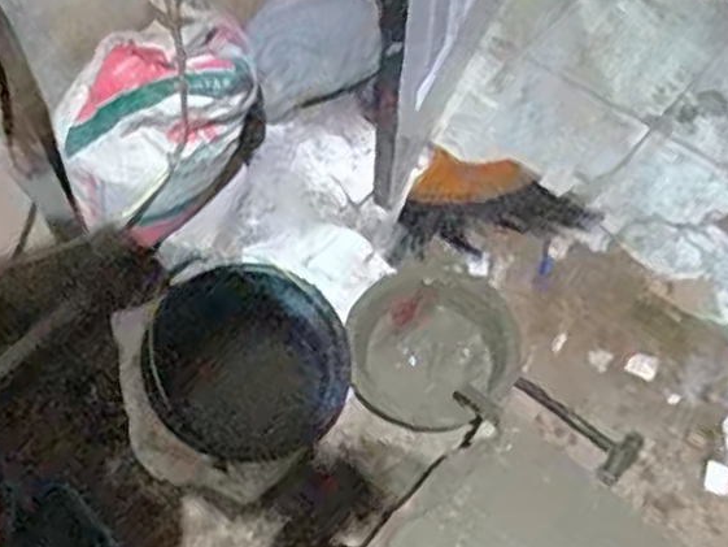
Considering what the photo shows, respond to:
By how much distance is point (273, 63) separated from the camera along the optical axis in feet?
5.58

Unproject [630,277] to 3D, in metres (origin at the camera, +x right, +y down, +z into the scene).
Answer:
(0.464, 0.006, 1.627)

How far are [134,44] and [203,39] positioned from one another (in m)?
0.11

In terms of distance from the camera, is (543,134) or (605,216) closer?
(605,216)

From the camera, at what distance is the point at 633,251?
1.65m

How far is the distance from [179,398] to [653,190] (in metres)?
0.97

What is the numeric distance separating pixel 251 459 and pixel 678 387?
0.70 metres

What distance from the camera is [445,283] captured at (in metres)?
1.48

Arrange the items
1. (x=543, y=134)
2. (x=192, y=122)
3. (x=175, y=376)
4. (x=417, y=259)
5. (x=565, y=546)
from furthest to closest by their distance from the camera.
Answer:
(x=543, y=134)
(x=417, y=259)
(x=175, y=376)
(x=192, y=122)
(x=565, y=546)

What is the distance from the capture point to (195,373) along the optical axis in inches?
57.13

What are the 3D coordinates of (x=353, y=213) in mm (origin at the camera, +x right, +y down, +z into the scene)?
(-21, -113, 1683)

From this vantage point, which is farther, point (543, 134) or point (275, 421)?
point (543, 134)

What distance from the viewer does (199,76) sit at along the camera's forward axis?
1.26m

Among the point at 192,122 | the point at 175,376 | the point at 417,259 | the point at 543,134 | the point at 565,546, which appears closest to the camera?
the point at 565,546

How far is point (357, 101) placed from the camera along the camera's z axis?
5.546 feet

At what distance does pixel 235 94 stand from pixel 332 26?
461 millimetres

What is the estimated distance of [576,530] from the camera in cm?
110.6

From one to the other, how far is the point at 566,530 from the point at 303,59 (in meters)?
1.00

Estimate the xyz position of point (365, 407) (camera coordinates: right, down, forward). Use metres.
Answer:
(0.000, 0.213, 1.430)

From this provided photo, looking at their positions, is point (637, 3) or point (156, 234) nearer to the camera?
point (156, 234)

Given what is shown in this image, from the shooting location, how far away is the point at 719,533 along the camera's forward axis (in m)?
1.40

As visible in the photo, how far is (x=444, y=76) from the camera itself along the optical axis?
1676 mm

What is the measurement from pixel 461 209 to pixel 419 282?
0.24 meters
